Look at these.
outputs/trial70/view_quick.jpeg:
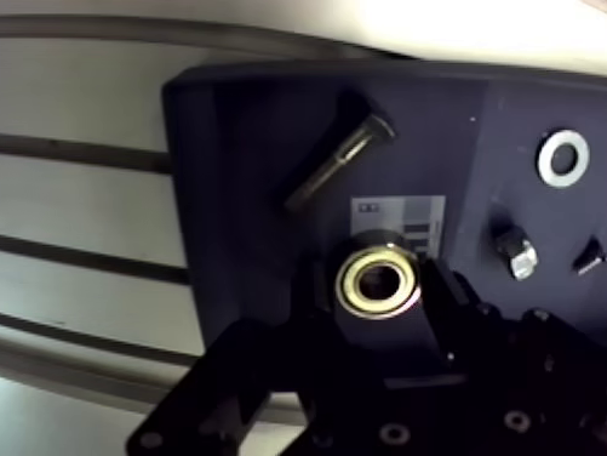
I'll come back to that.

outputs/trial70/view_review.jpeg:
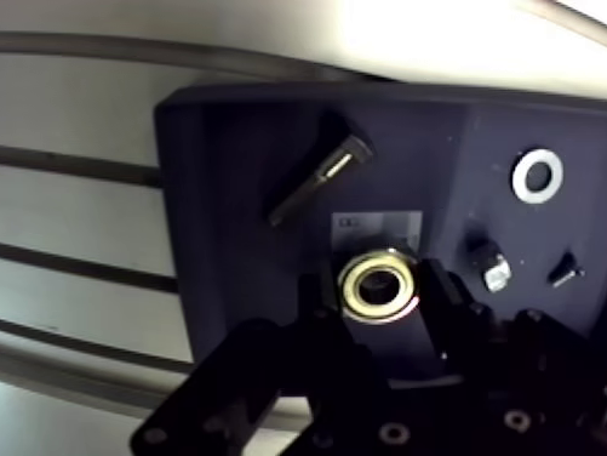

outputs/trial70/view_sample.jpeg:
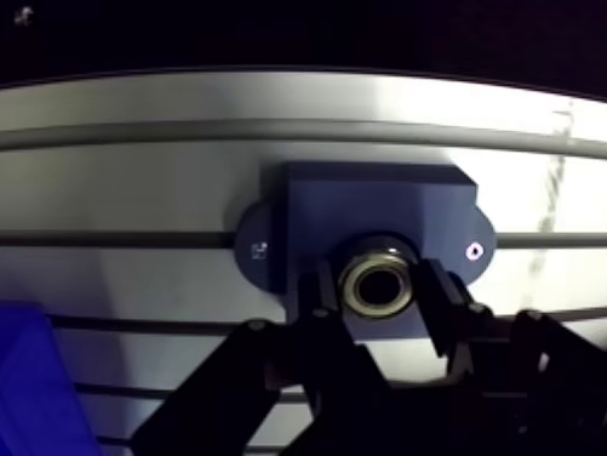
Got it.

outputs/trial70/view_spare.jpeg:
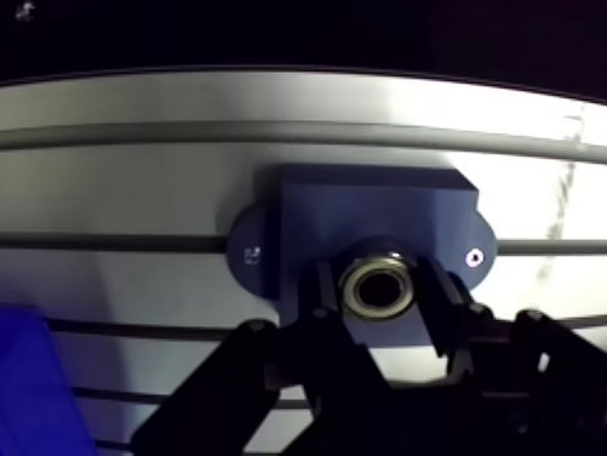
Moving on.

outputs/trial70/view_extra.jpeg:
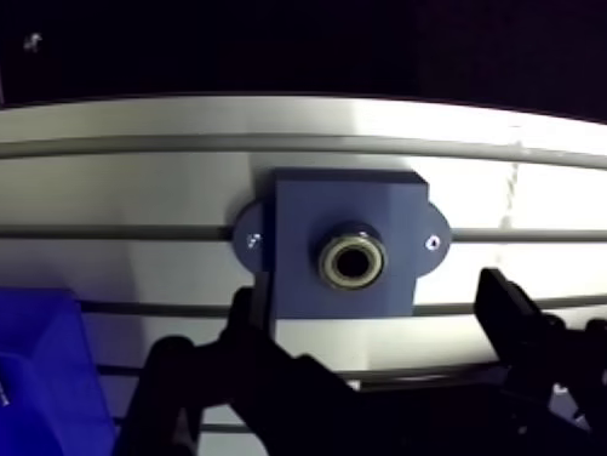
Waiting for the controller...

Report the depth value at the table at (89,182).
235 mm
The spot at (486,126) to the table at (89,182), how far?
219 mm
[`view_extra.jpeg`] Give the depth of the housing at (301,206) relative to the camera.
222 mm
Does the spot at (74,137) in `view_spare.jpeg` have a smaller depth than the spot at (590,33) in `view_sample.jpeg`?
Yes
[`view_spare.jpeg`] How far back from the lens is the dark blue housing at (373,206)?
171 mm
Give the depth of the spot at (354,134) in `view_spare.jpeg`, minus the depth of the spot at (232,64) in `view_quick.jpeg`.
38 mm
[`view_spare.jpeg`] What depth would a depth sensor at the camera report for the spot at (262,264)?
193 mm
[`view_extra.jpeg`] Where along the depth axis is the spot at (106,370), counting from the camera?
286 mm
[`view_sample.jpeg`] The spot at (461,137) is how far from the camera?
194 mm
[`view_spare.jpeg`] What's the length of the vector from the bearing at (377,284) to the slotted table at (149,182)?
101 mm
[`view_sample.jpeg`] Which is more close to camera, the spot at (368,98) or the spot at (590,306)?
The spot at (368,98)
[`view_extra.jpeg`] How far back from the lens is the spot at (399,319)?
279 mm
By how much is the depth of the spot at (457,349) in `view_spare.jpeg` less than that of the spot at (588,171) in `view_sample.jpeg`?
67 mm
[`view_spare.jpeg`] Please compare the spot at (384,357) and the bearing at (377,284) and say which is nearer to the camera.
The bearing at (377,284)
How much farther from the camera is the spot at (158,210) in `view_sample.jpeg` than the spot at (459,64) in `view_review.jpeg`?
38 mm
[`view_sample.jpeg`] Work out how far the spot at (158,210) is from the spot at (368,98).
102 mm
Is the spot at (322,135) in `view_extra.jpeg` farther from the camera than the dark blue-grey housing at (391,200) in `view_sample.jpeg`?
Yes
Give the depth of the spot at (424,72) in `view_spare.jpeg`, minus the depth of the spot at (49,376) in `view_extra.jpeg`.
-31 mm
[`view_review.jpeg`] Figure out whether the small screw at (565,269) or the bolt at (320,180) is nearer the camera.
The bolt
